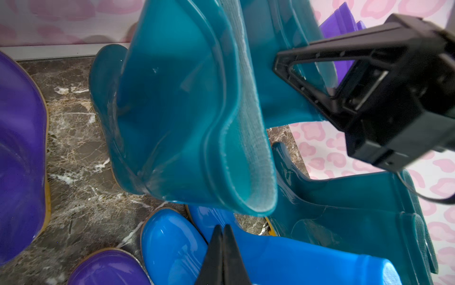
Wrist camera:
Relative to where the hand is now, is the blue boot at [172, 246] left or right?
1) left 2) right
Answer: 1
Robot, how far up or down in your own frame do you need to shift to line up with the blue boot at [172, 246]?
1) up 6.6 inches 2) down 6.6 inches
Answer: 2
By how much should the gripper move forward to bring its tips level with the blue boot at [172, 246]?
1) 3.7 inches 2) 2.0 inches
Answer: 1
